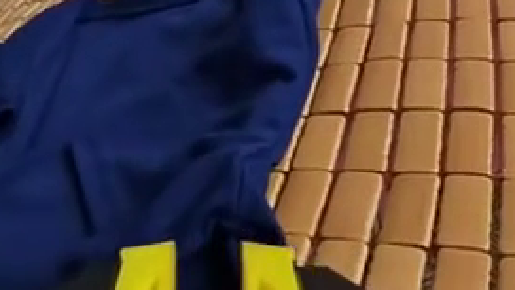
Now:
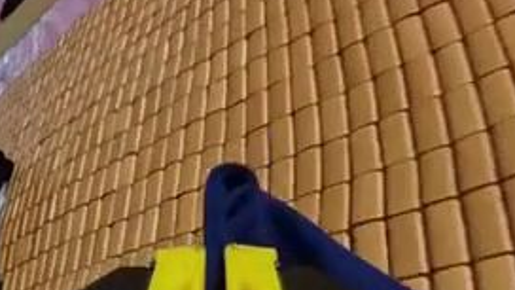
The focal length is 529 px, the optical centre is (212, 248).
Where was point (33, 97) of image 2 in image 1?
out of view
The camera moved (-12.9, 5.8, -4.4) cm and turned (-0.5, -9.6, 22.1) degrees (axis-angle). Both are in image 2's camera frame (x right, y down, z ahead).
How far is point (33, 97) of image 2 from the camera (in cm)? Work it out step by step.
Match in image 1: out of view, so can't triangulate
Estimated depth ≈ 92.9 cm
